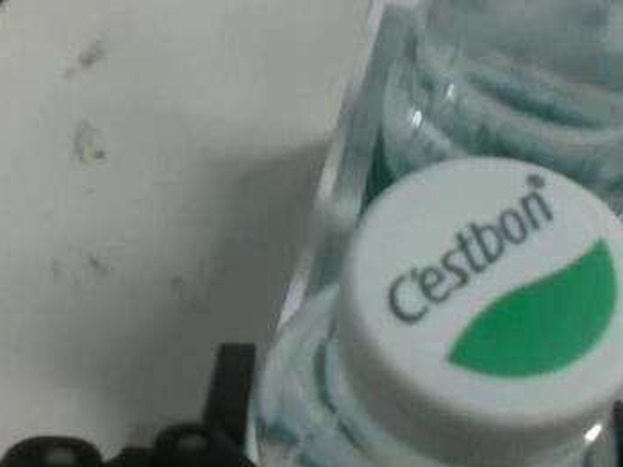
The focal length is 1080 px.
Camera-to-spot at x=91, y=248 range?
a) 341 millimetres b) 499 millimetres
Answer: a
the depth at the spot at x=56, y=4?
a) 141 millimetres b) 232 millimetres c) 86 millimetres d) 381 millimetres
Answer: d
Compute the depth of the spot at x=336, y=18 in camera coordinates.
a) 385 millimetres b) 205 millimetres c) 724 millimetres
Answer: a
